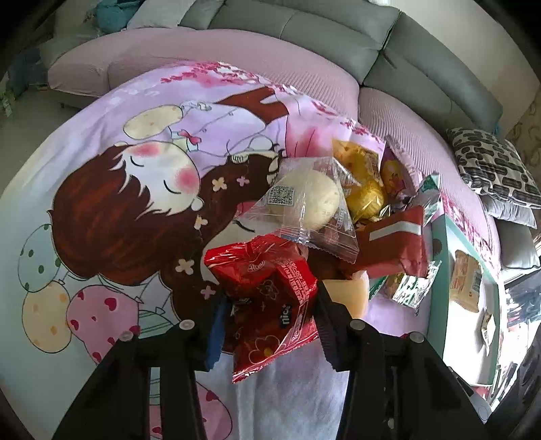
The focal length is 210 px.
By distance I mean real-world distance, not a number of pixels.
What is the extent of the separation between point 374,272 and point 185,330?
138 mm

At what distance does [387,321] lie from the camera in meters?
0.163

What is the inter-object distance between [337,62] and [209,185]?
879 millimetres

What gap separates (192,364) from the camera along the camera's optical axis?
6.0cm

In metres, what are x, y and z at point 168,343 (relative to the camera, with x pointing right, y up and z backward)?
(-0.037, -0.041, -0.062)

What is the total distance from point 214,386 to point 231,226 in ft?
0.395

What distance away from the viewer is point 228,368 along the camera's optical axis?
11.4 cm

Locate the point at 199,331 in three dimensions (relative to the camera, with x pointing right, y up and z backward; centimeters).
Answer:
(-2.8, -4.0, -7.4)

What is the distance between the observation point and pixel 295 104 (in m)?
0.267

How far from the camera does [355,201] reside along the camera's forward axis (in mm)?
181

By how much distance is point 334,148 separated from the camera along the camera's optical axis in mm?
218

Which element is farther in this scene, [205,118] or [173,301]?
[205,118]

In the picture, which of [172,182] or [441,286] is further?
[441,286]

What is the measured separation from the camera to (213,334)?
7.5cm

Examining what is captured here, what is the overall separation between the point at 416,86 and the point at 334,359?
1049 millimetres

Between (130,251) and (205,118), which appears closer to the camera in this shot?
(130,251)

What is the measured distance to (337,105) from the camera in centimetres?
38.2

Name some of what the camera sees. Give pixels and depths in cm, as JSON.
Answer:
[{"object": "shiny red crinkly snack packet", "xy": [266, 290], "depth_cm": 10.2}, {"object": "cartoon-print blanket", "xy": [112, 210], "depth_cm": 13.1}]
